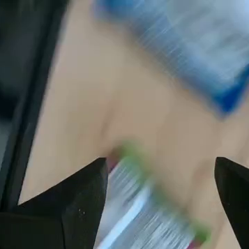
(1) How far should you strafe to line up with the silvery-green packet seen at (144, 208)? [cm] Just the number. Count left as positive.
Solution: +0.9
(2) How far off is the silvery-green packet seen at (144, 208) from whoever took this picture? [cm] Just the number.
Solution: 20.6
